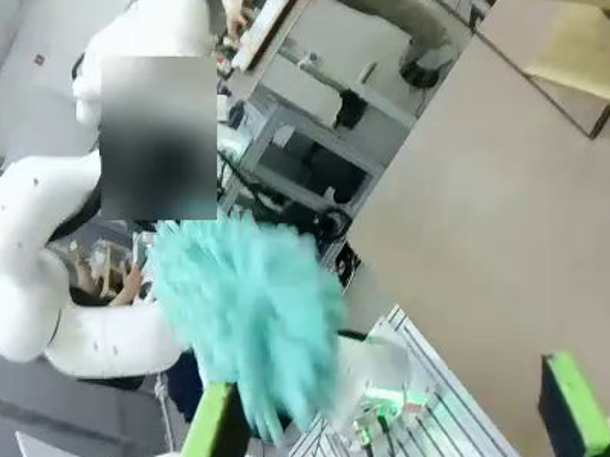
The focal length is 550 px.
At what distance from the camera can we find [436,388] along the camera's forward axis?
91.3 centimetres

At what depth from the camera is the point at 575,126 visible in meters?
0.68

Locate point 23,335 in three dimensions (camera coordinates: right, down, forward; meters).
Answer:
(-0.411, 0.155, 0.716)

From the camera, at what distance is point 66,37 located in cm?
514.5

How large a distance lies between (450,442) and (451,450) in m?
0.01

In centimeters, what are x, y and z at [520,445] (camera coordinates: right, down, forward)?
(24.8, 26.1, 57.9)

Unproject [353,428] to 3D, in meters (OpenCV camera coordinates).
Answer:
(0.083, 0.367, 0.958)

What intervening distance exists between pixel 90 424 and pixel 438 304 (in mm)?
3937

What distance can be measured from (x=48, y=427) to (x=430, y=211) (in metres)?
3.85

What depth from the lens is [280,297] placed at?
0.945ft

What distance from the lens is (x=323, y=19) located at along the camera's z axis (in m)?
2.71

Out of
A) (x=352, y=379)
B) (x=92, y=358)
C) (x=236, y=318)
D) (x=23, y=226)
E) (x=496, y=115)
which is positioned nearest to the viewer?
(x=236, y=318)

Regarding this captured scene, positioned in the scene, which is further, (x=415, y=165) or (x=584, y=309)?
(x=415, y=165)

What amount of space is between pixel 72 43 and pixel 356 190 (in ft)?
13.51

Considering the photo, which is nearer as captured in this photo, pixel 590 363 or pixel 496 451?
pixel 590 363

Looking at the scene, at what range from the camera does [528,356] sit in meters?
0.62

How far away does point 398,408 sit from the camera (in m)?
0.94

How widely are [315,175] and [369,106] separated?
487 millimetres

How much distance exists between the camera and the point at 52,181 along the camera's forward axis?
2.422ft

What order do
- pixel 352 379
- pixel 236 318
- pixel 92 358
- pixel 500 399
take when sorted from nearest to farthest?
pixel 236 318 → pixel 500 399 → pixel 92 358 → pixel 352 379

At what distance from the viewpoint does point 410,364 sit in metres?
0.98

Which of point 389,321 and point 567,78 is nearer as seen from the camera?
point 567,78

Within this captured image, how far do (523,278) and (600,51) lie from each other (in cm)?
31.2
